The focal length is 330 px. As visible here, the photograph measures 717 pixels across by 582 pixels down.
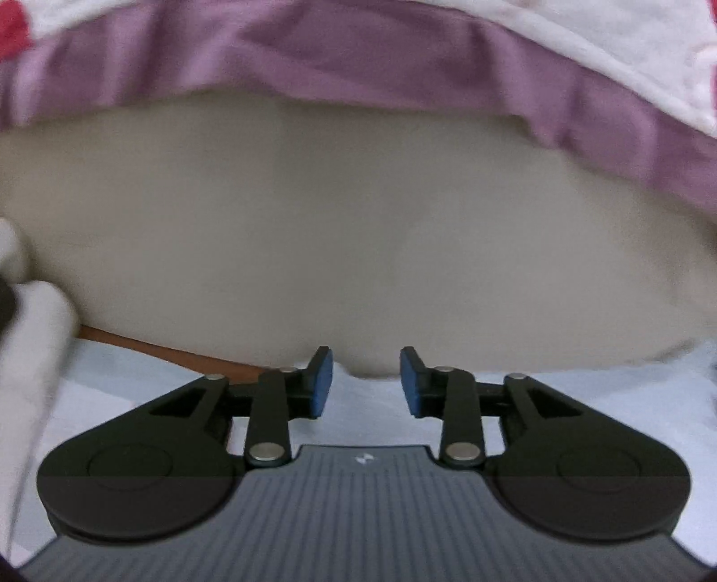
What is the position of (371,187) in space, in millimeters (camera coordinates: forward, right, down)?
(173, 4, -55)

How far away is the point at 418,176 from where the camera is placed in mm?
171

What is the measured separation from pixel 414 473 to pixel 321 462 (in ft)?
0.06

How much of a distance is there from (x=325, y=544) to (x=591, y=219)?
232mm

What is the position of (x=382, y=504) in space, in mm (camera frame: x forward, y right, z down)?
(49, 3, 37)

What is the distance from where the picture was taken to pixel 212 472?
5.3 cm

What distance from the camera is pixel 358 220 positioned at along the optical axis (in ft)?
0.60

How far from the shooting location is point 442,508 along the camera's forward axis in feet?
0.15

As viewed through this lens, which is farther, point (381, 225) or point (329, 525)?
point (381, 225)

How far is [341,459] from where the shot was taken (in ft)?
0.20

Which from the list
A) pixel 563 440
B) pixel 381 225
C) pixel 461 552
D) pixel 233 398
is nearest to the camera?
pixel 461 552

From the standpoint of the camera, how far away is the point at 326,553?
3.8 cm

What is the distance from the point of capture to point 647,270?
20.4 centimetres

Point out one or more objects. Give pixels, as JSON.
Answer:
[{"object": "pale garment", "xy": [368, 421]}]

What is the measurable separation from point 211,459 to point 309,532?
0.03 m

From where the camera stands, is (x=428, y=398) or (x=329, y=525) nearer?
(x=329, y=525)

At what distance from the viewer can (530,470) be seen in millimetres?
52
